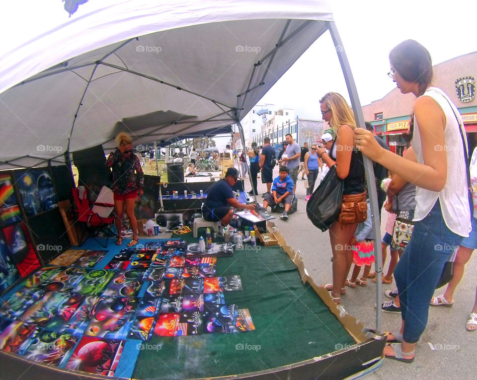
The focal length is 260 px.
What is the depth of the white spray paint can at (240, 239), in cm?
420.3
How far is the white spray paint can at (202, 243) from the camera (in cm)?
403.9
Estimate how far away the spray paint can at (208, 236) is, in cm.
425.4
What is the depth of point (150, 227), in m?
4.965
